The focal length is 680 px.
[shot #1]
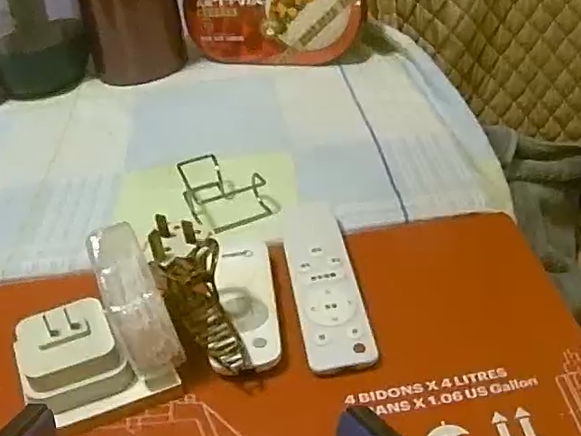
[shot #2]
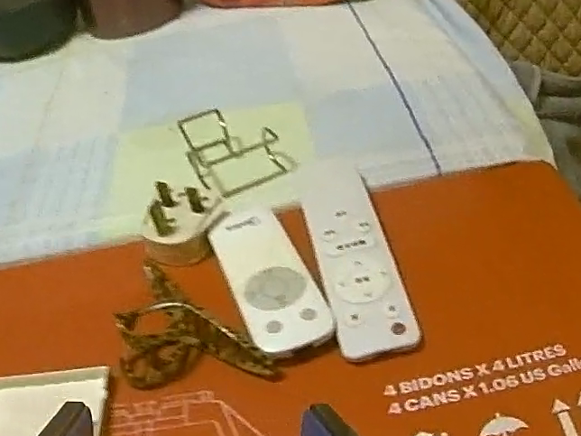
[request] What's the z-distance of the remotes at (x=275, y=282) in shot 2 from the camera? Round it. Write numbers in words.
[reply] fourteen inches
